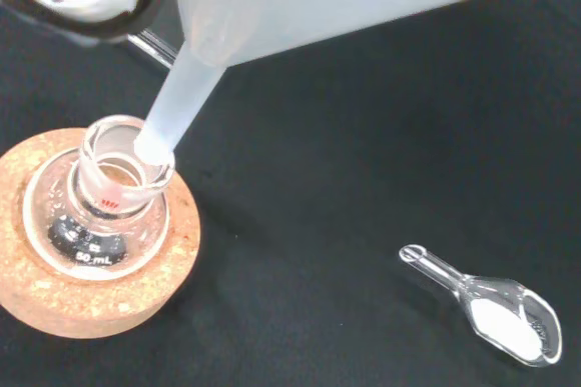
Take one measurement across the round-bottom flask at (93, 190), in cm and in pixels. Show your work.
Actual span ≈ 4.8 cm
Opposite edges: (60, 153), (151, 256)
Span in the image = √((151 − 60)² + (256 − 153)²) = 137 px
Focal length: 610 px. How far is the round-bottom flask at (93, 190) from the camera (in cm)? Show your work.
Depth = focal length × actual span ÷ span in the image = 610 × 4.8 ÷ 137 = 21.4 cm
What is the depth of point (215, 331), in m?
0.27
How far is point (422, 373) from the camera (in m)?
0.31
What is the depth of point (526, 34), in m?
0.48
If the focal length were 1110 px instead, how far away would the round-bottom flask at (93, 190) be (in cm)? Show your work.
Depth = focal length × actual span ÷ span in the image = 1110 × 4.8 ÷ 137 = 38.9 cm
